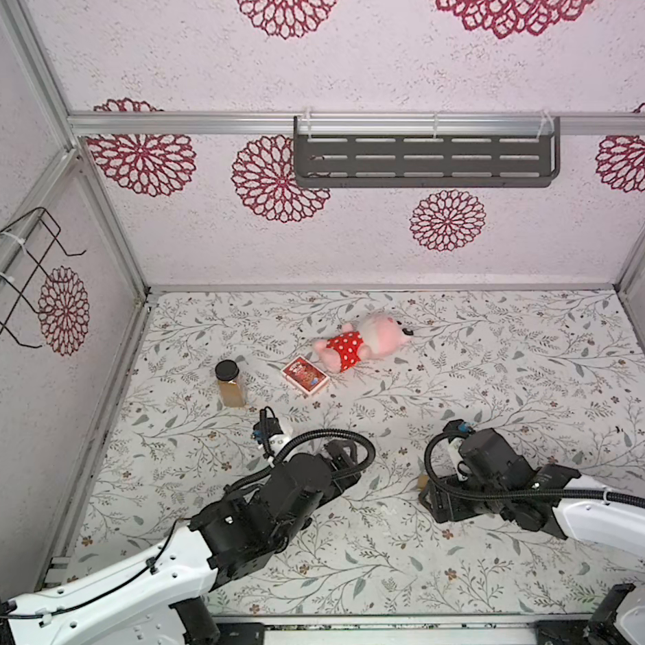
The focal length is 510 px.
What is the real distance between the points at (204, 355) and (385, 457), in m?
0.456
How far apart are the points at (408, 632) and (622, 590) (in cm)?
31.4
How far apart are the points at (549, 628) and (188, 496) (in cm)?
62.6
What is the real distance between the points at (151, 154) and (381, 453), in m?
0.738
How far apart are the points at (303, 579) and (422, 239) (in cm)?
75.6
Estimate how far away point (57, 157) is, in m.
0.944
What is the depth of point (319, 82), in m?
0.904
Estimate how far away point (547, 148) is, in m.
0.951
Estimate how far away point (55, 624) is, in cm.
44.1
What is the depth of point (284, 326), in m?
1.164
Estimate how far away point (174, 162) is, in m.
1.020
